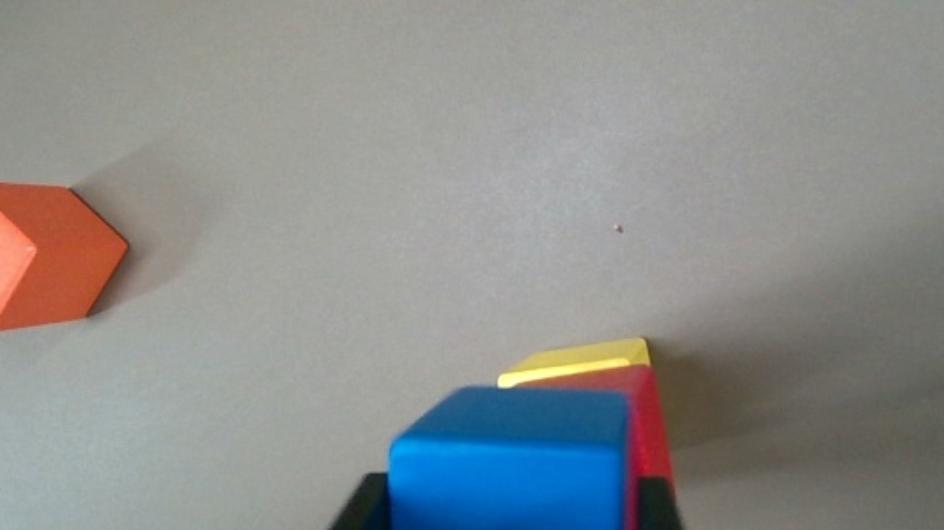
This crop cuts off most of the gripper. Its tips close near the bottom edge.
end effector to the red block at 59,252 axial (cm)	14
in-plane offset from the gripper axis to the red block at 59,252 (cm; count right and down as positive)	[-21, -5]
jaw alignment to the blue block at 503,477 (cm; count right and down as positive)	[0, -2]
